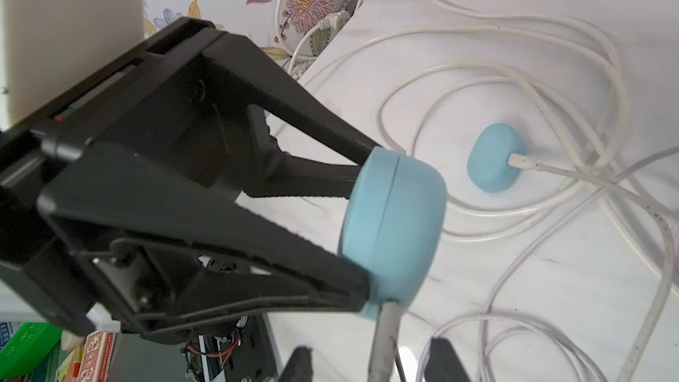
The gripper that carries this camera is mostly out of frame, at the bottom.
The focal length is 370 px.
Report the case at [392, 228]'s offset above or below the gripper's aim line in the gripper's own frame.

3.0 cm up

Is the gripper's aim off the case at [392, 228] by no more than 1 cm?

no

